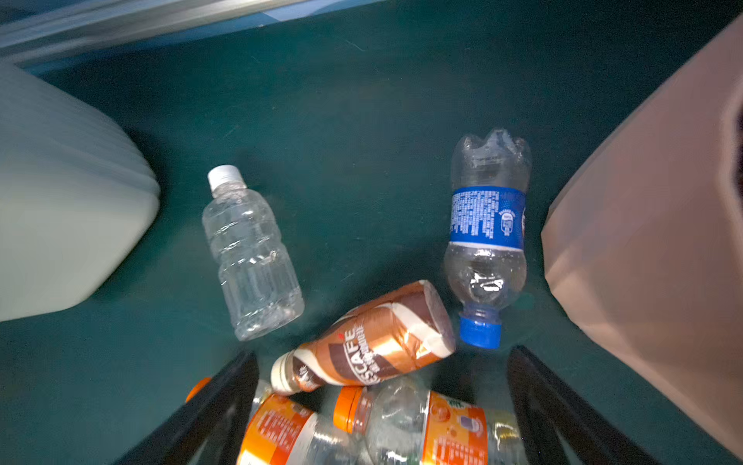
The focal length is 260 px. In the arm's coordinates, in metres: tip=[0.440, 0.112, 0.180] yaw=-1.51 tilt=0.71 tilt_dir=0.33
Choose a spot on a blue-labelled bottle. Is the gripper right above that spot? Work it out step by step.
Blue-labelled bottle: at (491, 163)
Spot straight below the gripper: (399, 320)
Gap right in the picture ~ 0.073 m
Gap up in the picture ~ 0.108 m
Picture right, in the arm's axes = (cos(yaw), sin(yaw)) = (cos(-1.51), sin(-1.51)) = (0.061, -0.998)
Picture up, in the arm's axes = (-sin(yaw), cos(yaw)) = (0.998, 0.061)
Move = gap right * picture right + gap up * picture up = 0.073 * (0.061, -0.998) + 0.108 * (0.998, 0.061) = (0.112, -0.066) m
Goal = tip + move = (0.440, 0.112) + (0.112, -0.066) = (0.552, 0.046) m
Distance to move = sqrt(0.112**2 + (-0.066)**2) = 0.130 m
Lined up (within 0.02 m)? 0.130 >= 0.02, so no
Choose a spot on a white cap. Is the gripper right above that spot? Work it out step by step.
White cap: at (225, 173)
Spot straight below the gripper: (399, 320)
Gap right in the picture ~ -0.177 m
Gap up in the picture ~ 0.125 m
Picture right, in the arm's axes = (cos(yaw), sin(yaw)) = (cos(-1.51), sin(-1.51)) = (0.061, -0.998)
Picture up, in the arm's axes = (-sin(yaw), cos(yaw)) = (0.998, 0.061)
Move = gap right * picture right + gap up * picture up = -0.177 * (0.061, -0.998) + 0.125 * (0.998, 0.061) = (0.114, 0.184) m
Goal = tip + move = (0.440, 0.112) + (0.114, 0.184) = (0.554, 0.296) m
Distance to move = sqrt(0.114**2 + 0.184**2) = 0.216 m
Lined up (within 0.02 m)? 0.216 >= 0.02, so no
